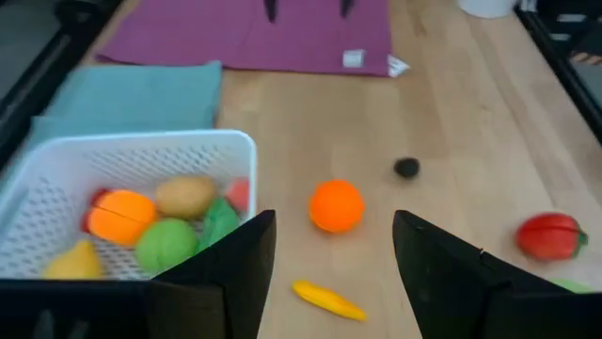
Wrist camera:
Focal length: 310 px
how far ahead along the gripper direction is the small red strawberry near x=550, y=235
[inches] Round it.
About 5 in.
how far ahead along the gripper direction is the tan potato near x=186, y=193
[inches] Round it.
About 7 in.
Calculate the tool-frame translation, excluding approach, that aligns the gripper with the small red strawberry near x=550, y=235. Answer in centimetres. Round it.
Right: 21 cm, down: 9 cm.
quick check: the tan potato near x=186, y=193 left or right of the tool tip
Left.
